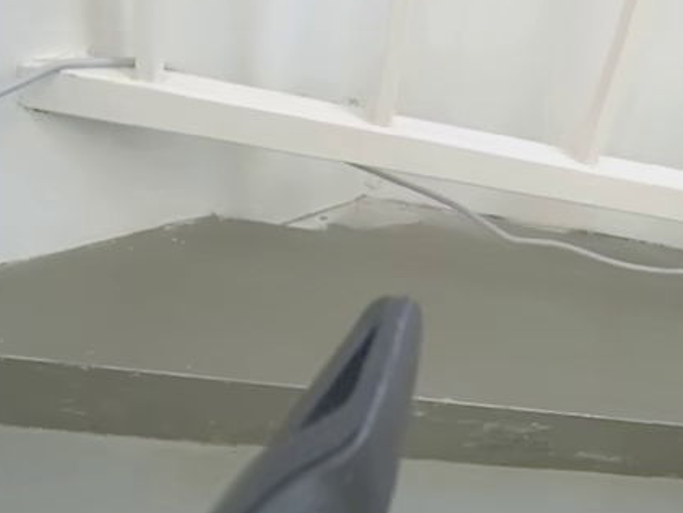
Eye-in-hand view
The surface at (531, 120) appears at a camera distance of 94.9 centimeters.
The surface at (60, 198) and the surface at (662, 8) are 64.6 centimeters apart.
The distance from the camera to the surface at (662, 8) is 85.5 centimeters.
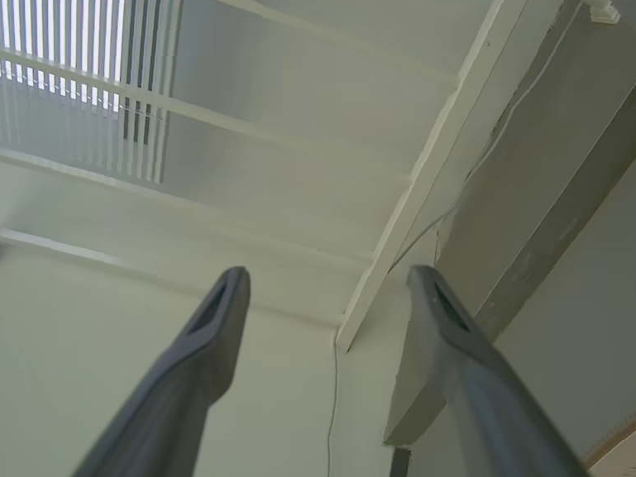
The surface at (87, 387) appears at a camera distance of 88.3 centimeters.
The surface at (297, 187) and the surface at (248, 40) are 35.0 centimeters apart.
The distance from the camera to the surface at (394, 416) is 96.9 centimeters.
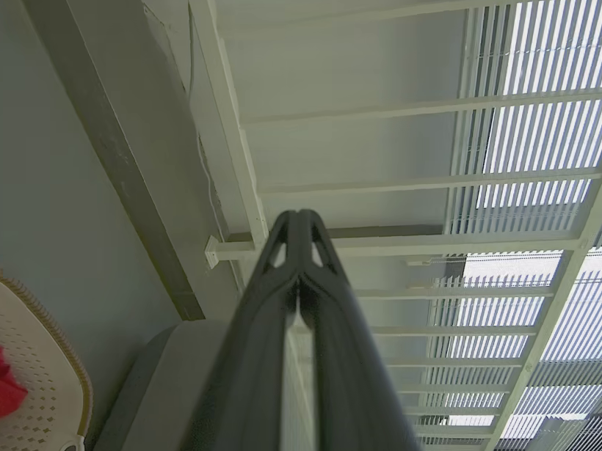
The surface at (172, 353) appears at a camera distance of 70.9 centimeters.
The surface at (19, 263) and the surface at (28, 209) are 8.3 centimeters apart.
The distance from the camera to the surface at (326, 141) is 105.5 centimeters.
